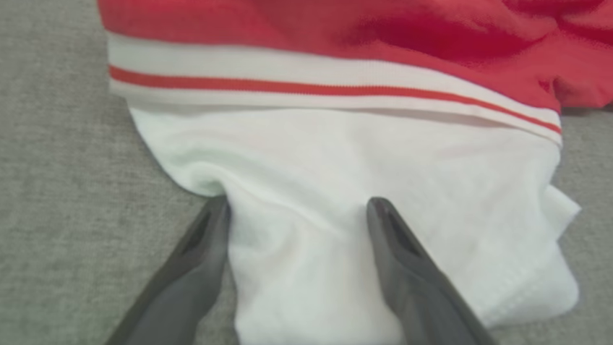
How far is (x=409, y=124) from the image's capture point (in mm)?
131

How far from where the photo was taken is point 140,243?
8.4 centimetres

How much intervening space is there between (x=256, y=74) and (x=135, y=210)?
0.06 meters

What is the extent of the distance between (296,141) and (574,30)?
0.530 ft

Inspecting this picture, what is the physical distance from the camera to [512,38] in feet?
0.49

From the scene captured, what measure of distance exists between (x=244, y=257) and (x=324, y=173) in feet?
0.12

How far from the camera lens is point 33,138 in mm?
92

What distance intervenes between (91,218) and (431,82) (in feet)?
0.40

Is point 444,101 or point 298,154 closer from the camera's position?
point 298,154

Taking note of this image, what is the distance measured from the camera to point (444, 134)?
0.13 metres

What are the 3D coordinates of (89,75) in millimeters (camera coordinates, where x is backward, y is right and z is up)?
(-108, -66, 30)

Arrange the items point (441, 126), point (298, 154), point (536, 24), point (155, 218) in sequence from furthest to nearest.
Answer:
point (536, 24) > point (441, 126) > point (298, 154) > point (155, 218)

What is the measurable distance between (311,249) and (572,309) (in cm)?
8.6

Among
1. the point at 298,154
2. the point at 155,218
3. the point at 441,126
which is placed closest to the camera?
the point at 155,218

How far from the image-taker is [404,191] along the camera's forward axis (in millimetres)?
115

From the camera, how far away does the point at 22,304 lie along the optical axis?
0.07 metres

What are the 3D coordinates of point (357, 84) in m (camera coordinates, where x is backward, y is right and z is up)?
(-0.129, 0.019, 0.032)

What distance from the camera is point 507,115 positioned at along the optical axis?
0.14 metres

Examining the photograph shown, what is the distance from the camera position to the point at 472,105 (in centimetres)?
13.6

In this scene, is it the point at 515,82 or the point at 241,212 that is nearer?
the point at 241,212

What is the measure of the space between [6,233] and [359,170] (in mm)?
95

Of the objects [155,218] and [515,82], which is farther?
[515,82]

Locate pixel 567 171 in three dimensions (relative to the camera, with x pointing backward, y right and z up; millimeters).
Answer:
(-143, 109, 0)
